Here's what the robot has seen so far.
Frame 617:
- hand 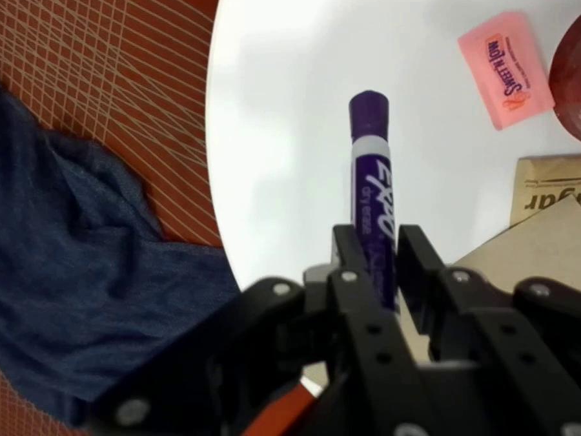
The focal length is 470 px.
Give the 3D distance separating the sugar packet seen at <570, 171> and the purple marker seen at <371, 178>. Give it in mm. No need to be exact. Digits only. 181
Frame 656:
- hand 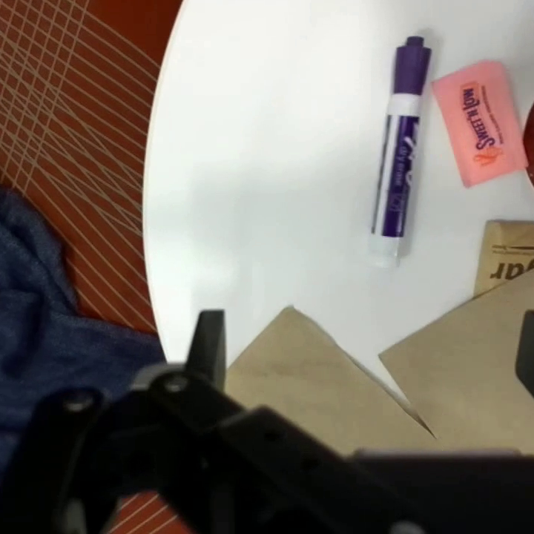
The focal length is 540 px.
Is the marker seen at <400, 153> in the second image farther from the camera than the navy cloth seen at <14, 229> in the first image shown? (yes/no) No.
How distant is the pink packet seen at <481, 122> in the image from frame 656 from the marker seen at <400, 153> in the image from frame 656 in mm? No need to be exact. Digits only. 46
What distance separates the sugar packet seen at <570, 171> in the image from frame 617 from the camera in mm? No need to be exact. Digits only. 295
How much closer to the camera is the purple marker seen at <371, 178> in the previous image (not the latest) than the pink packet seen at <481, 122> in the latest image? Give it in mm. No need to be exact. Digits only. 113
